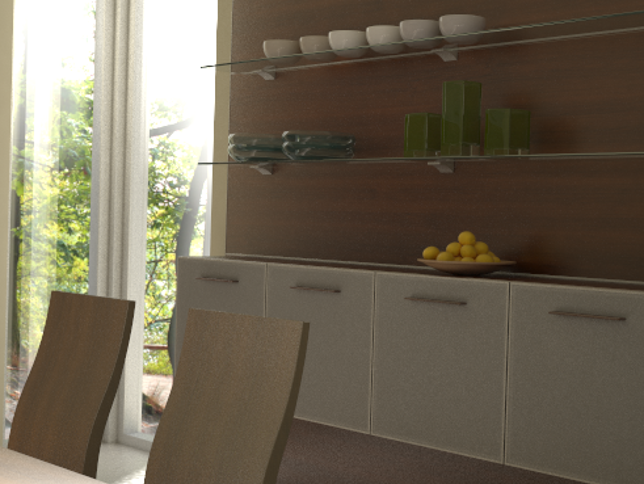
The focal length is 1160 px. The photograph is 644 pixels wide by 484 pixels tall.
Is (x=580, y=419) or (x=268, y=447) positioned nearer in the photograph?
(x=268, y=447)

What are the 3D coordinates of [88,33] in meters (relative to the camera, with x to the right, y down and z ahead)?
(-1.20, -1.08, 6.17)

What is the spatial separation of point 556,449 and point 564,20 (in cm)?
143

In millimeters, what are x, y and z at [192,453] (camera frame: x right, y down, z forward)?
(-249, 409, 2286)

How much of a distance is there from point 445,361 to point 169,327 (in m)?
2.46

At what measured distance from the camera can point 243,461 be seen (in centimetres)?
217

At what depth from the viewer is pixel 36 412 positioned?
2754 millimetres

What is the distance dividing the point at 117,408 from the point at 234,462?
4205mm

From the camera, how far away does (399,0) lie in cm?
445

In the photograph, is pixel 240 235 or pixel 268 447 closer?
pixel 268 447

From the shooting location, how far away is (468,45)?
13.2 feet

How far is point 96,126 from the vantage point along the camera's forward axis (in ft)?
20.4

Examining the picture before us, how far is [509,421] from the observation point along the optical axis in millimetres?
3544

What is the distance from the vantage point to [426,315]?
383 cm

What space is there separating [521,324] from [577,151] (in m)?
0.66

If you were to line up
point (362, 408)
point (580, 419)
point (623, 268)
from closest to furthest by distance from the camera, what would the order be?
1. point (580, 419)
2. point (623, 268)
3. point (362, 408)

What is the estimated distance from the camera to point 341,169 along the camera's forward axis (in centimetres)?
469

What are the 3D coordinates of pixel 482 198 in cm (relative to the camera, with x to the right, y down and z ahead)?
(57, -15, 410)

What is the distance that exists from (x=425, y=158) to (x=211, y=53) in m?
2.03

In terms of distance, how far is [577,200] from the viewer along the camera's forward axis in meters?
3.78

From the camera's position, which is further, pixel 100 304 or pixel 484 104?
pixel 484 104

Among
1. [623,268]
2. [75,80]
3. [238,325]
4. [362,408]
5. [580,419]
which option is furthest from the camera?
[75,80]

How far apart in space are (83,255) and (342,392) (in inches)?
97.2
